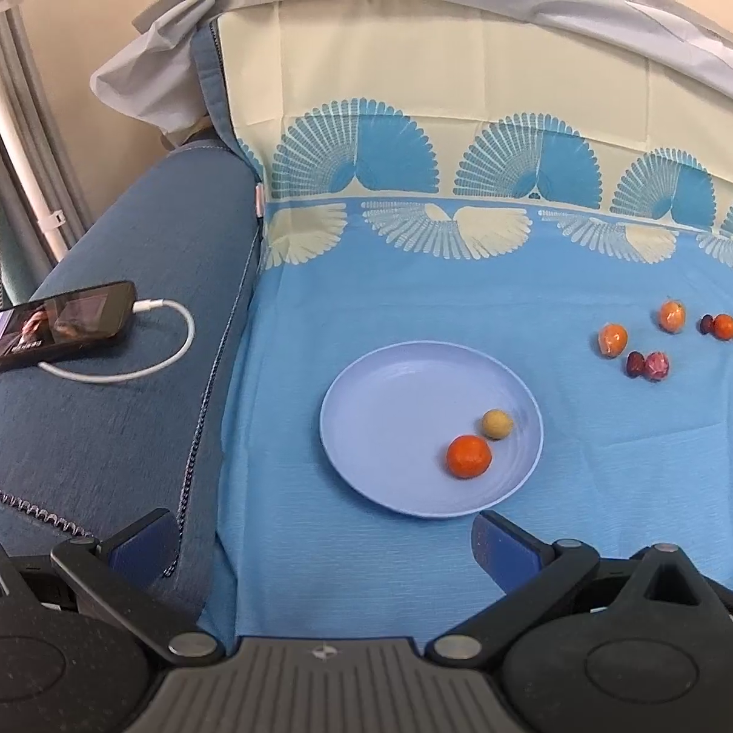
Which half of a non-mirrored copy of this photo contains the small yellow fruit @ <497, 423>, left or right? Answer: right
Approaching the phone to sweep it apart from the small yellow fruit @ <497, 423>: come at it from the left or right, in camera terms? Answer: right
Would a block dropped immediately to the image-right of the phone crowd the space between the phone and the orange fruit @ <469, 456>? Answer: yes
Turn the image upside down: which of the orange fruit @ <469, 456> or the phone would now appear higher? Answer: the orange fruit
